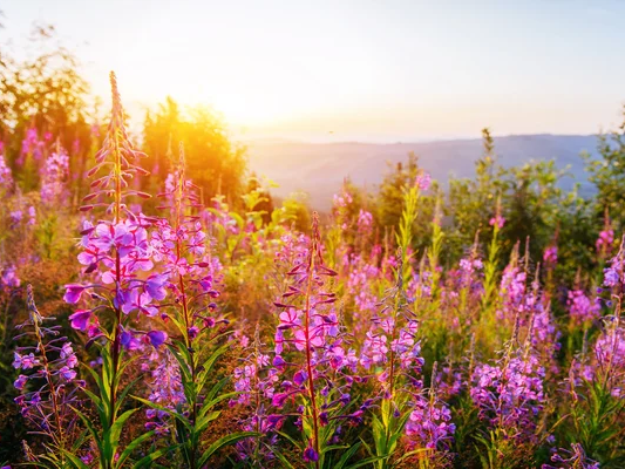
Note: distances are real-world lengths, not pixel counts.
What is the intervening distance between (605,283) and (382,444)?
2.63 m

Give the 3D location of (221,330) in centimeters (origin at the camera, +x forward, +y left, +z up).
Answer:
(397, 80, -84)

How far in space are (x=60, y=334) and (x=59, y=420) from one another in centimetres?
275

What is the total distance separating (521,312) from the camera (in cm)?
526

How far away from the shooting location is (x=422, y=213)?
537 inches

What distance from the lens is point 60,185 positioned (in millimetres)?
8108

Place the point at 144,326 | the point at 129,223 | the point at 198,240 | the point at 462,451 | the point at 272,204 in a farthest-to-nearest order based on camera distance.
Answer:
the point at 272,204 → the point at 144,326 → the point at 462,451 → the point at 198,240 → the point at 129,223

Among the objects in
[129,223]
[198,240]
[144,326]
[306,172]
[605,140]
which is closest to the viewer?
[129,223]

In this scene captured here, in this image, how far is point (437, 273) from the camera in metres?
6.25

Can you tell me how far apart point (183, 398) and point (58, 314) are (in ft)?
9.08

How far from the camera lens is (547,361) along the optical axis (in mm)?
5178

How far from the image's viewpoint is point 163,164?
13921mm

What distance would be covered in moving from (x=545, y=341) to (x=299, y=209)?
990 centimetres

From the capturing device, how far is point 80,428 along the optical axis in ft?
10.8

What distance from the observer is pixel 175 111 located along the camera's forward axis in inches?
540

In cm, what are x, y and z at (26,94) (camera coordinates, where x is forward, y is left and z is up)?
(1749, 1099, 538)

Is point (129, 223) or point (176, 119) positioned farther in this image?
point (176, 119)

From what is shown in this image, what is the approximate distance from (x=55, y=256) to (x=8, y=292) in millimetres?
1952

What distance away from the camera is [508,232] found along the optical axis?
1043 cm

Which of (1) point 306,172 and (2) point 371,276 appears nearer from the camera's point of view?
(2) point 371,276

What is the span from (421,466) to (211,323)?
1.53 metres

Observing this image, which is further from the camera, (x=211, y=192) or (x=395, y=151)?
(x=395, y=151)

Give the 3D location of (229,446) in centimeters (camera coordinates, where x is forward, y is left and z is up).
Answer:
(314, 58, -146)
